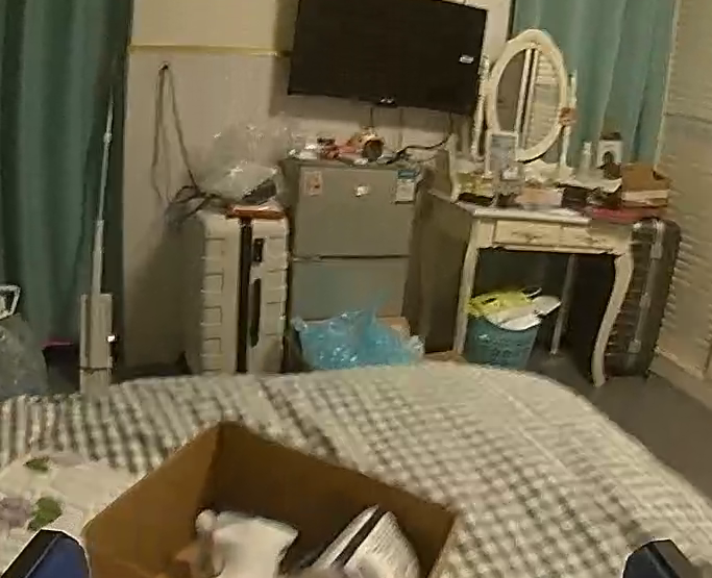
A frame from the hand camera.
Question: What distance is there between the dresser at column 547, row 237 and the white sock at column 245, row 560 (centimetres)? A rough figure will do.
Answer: 196cm

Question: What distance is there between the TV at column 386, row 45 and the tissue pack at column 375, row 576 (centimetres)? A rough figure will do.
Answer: 206cm

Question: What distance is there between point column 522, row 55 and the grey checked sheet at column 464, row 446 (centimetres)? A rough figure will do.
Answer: 204cm

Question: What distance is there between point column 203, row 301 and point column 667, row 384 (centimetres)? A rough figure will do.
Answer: 195cm

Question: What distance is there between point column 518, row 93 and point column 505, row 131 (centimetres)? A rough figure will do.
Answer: 17cm

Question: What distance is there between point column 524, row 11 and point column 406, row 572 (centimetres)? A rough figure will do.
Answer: 238cm

